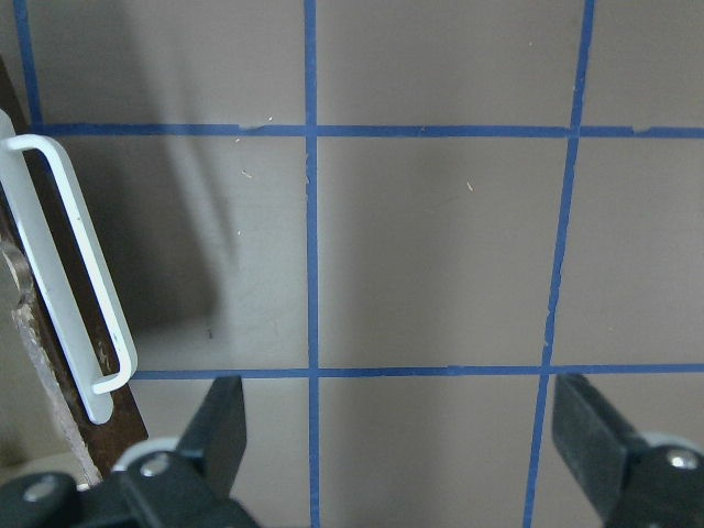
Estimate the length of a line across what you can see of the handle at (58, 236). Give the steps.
Real size ≈ 16.3 cm
Edges: (22, 136), (114, 388)
Size in the image = sqrt((114 - 22)^2 + (388 - 136)^2) = 268 px
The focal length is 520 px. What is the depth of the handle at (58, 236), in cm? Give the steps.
Distance = focal length * real size / size in the image = 520 * 16.3 / 268 = 31.6 cm
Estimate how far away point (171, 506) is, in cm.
8.9
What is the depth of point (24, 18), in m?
0.42
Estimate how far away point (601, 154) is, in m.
0.47
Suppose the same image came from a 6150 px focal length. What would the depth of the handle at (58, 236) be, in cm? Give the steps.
Distance = focal length * real size / size in the image = 6150 * 16.3 / 268 = 374.0 cm
